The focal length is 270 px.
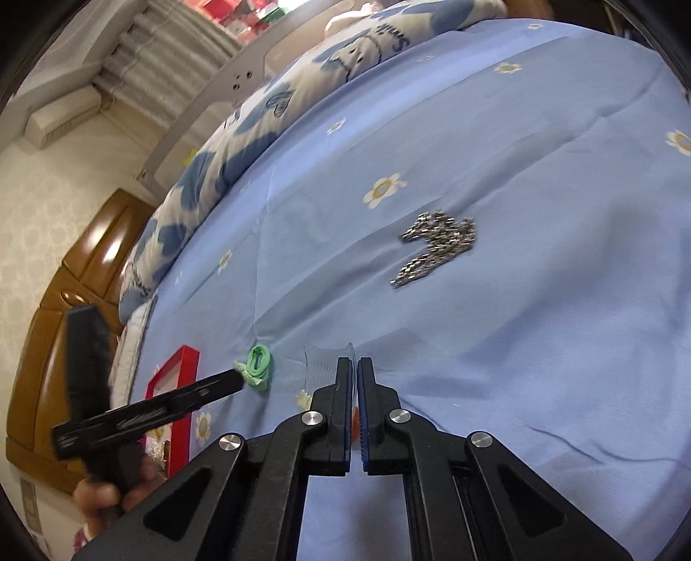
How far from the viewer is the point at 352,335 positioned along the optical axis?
0.631 feet

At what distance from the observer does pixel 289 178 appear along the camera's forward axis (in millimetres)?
449

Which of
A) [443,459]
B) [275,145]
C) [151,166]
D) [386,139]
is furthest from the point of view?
[151,166]

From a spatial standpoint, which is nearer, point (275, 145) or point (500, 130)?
point (500, 130)

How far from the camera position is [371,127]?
14.20 inches

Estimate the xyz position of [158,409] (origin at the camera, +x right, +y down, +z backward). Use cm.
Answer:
(-12.0, 7.1, -12.2)

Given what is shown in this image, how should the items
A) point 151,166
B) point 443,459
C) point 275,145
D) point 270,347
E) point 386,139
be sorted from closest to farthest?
point 443,459
point 270,347
point 386,139
point 275,145
point 151,166

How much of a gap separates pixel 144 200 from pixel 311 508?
6.580 ft

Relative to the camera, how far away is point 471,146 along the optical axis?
20.9cm

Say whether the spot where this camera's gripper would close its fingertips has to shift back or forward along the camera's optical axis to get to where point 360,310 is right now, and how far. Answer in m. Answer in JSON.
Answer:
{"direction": "forward", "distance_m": 0.071}

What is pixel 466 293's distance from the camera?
0.496ft

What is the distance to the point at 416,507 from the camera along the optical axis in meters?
0.045

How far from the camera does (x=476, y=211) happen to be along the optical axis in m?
0.176

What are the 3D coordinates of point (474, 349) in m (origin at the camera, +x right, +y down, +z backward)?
(0.066, 0.029, -0.130)

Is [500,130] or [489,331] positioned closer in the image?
[489,331]

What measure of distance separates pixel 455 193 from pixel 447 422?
0.562 feet

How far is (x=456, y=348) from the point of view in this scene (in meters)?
0.138

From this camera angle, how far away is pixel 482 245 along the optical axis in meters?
0.159

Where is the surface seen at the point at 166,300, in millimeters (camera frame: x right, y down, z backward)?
(-557, 12, -662)

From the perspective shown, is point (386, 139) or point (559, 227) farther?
point (386, 139)

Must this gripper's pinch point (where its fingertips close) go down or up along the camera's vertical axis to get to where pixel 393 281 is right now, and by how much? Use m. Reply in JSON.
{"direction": "up", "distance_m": 0.048}

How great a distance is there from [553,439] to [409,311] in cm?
11.9

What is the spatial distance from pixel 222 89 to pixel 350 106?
113.0 cm

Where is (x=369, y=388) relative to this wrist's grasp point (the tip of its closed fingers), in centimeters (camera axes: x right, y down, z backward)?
(0.6, -0.1, 3.0)

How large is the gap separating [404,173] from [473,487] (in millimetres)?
266

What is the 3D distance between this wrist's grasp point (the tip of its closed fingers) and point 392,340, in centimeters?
4.8

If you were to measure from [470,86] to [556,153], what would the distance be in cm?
22.3
